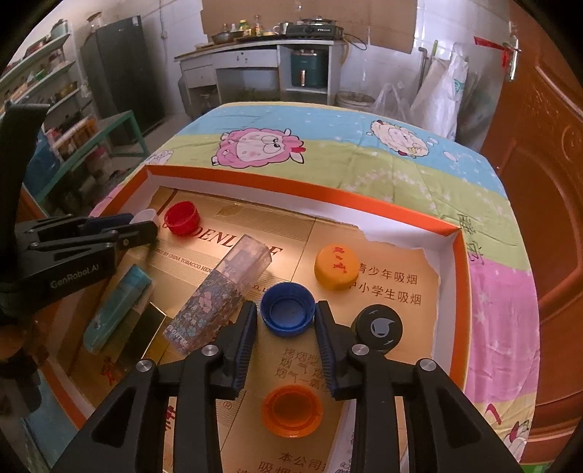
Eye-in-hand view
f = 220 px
Q1. Pixel (x=246, y=285) vs the orange cap at pixel (x=292, y=411): is the first one nearer the camera? (yes/no)
A1. No

Q2. Now determine: the black cap at pixel (x=379, y=329) or the yellow cap at pixel (x=335, y=267), which is farther from the camera? Tell me briefly.
A2. The yellow cap is further.

Q3. Is the separation between the box at pixel (x=291, y=192) and the camera under 10in? (yes/no)
A3. Yes

Q4. Which sits in front relative to the camera, the teal tube at pixel (x=118, y=309) or pixel (x=221, y=119)? Tell me briefly.
A4. The teal tube at pixel (x=118, y=309) is the nearer one.

Q5. Range to the blue cap at pixel (x=287, y=314), in inches? Round it. Tell me briefly.
A5. It's roughly 5in from the lens.

Q6. Tell me how far into the scene pixel (x=139, y=271) sits, measured from the camera. Give it in inches. Round it. Tell me briefly.
A6. About 5in from the camera.

